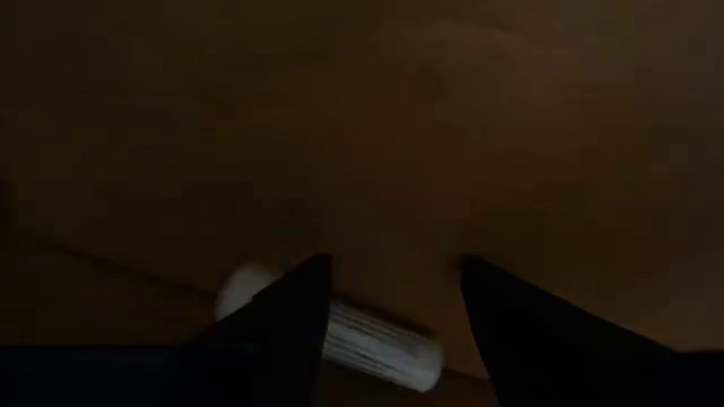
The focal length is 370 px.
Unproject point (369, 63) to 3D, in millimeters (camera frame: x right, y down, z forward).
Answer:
(1, -36, 91)

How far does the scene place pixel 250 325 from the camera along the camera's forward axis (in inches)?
2.51

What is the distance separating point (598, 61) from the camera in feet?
0.277

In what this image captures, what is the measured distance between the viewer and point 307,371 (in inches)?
3.08

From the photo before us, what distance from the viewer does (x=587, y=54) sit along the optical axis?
8.4 cm

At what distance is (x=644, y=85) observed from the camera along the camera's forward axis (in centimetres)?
8.5

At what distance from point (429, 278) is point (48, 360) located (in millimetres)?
96

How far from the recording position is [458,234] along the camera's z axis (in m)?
0.108

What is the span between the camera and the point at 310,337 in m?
0.080

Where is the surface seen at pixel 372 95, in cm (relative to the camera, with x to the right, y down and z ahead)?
(0.2, -2.9, 9.5)

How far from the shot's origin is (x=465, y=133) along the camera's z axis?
9.5cm

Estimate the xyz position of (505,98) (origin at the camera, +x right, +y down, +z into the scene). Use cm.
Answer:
(3.5, -2.7, 9.0)

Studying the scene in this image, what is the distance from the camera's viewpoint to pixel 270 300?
74 millimetres
